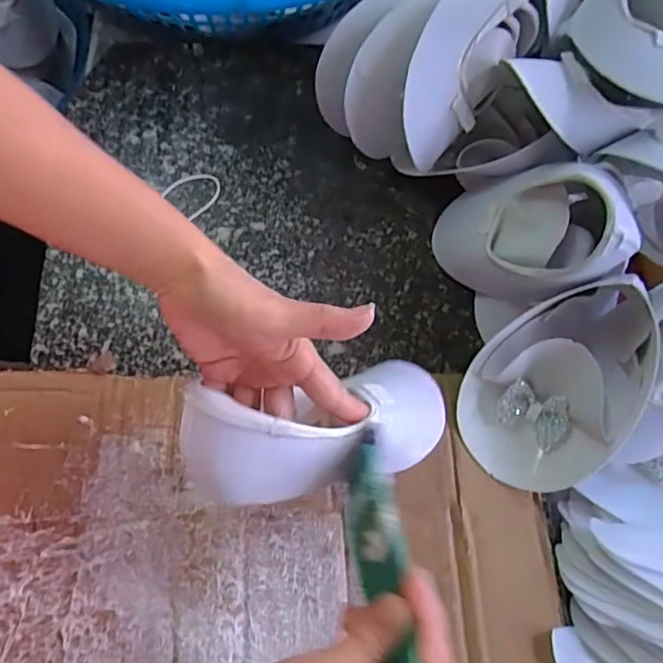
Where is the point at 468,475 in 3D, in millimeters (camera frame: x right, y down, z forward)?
(99, 104, 400)

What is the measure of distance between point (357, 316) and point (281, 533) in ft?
0.62

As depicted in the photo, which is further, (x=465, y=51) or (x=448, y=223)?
(x=448, y=223)

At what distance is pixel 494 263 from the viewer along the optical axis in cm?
41.7

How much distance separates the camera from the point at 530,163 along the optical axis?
446 millimetres

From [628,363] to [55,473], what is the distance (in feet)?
1.31

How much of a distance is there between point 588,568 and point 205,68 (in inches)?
20.74

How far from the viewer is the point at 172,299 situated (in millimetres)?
298

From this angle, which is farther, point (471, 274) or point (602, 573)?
point (471, 274)

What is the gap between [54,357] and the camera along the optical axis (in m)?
0.42

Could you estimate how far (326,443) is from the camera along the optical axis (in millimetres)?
306

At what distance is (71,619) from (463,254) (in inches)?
14.86

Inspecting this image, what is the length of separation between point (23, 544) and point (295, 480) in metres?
0.20

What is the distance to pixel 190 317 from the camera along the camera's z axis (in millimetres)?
299

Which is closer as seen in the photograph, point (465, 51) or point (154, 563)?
point (154, 563)

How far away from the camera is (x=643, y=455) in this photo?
1.362 feet

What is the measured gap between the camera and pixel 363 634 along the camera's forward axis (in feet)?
0.79

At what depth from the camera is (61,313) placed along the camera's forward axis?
43.4cm

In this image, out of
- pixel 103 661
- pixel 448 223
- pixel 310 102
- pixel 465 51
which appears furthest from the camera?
pixel 310 102

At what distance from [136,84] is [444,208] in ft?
1.00

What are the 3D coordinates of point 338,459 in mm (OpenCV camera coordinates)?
(4, 72, 312)

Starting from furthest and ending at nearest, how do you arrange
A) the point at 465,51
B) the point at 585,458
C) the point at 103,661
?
the point at 465,51 → the point at 585,458 → the point at 103,661

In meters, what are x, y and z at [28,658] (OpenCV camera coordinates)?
(-0.189, 0.204, 0.345)
